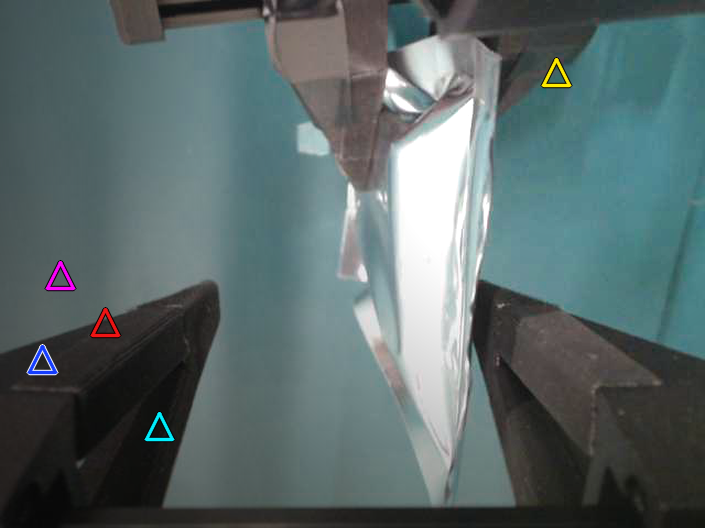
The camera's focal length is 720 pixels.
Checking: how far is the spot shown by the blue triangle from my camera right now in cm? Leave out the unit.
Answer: 10.5
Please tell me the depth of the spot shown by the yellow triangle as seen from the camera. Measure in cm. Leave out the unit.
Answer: 26.3
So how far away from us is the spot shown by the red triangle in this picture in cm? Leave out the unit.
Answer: 12.3
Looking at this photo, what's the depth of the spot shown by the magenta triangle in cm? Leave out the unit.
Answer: 29.1
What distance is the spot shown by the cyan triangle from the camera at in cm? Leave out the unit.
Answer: 13.0
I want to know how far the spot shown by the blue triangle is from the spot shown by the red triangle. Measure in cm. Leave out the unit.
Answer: 1.9
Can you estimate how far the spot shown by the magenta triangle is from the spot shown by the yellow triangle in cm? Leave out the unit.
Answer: 21.0
